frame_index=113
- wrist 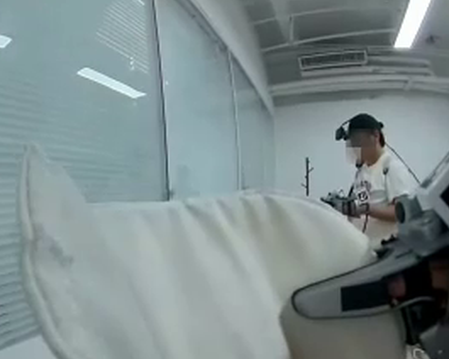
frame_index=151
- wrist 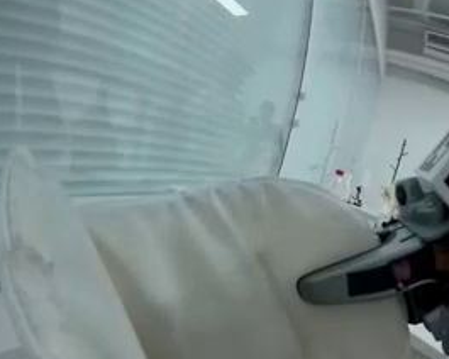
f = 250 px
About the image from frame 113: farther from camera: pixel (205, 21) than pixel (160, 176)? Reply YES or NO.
YES
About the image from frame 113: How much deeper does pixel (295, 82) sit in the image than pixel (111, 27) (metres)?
roughly 3.1 m
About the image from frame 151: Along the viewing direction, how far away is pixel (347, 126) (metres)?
roughly 1.8 m
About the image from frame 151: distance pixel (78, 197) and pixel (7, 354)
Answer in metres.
roughly 0.3 m
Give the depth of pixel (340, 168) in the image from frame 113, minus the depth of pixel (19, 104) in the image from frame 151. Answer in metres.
3.7 m
